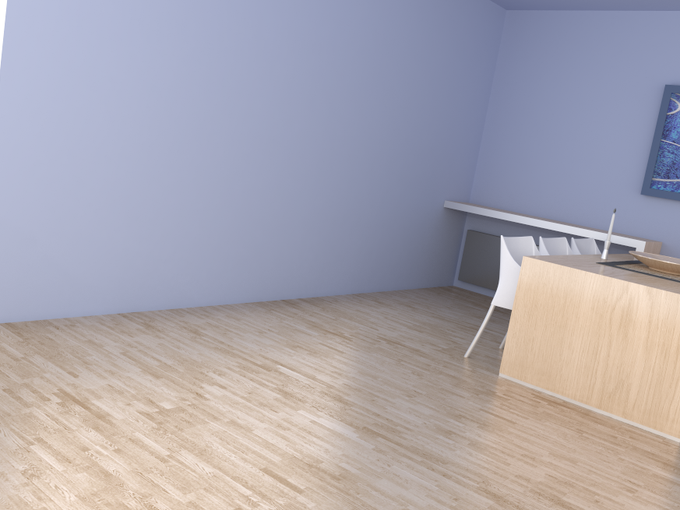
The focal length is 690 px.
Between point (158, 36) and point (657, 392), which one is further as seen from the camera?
point (158, 36)

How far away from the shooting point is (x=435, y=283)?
6630mm

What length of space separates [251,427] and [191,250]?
5.85 ft

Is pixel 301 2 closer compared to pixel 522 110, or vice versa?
pixel 301 2

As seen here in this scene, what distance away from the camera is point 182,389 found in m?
3.01

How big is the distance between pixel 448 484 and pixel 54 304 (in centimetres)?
229

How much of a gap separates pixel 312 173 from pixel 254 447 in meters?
2.72

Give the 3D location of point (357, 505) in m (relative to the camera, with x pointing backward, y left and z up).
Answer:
(-2.28, -0.06, -0.82)

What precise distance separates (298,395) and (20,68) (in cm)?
202

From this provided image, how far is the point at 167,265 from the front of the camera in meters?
4.18

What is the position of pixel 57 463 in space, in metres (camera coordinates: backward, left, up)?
(-2.23, 0.90, -0.67)

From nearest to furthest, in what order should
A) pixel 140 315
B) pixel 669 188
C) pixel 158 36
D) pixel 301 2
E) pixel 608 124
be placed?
pixel 158 36 → pixel 140 315 → pixel 301 2 → pixel 669 188 → pixel 608 124

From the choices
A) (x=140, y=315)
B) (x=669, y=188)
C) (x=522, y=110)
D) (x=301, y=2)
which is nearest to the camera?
(x=140, y=315)

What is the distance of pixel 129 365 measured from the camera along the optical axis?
10.5 ft

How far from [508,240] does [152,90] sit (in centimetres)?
234

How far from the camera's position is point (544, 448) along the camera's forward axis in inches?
120

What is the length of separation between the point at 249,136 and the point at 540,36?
10.8ft

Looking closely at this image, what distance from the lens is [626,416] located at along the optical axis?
3.58m

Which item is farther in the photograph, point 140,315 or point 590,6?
point 590,6

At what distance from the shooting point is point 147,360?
3.30 m

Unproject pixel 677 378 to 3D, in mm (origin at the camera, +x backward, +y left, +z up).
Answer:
(-3420, -1671, -609)

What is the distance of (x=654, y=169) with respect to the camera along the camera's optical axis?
5611 millimetres

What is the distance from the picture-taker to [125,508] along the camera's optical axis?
6.69ft
